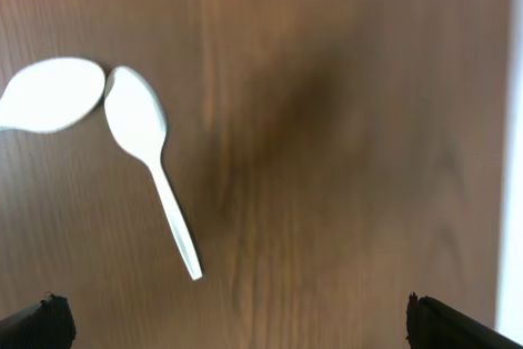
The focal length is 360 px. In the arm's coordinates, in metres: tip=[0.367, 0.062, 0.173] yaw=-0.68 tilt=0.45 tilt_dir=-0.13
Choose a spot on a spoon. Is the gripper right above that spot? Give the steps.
Spoon: at (133, 109)
Where the gripper would land: (136, 181)
Error right in the picture ≈ 0.001 m
Error up in the picture ≈ 0.051 m
Picture right, in the arm's axes = (cos(yaw), sin(yaw)) = (cos(-0.68), sin(-0.68)) = (0.778, -0.629)
Picture up, in the arm's axes = (-sin(yaw), cos(yaw)) = (0.629, 0.778)
Move = error right × picture right + error up × picture up = 0.001 × (0.778, -0.629) + 0.051 × (0.629, 0.778) = (0.033, 0.039) m
Goal = tip + move = (0.367, 0.062) + (0.033, 0.039) = (0.400, 0.101) m
Length of the move = √(0.033² + 0.039²) = 0.051 m
Lined up (within 0.02 m)? 0.051 ≥ 0.02, so no
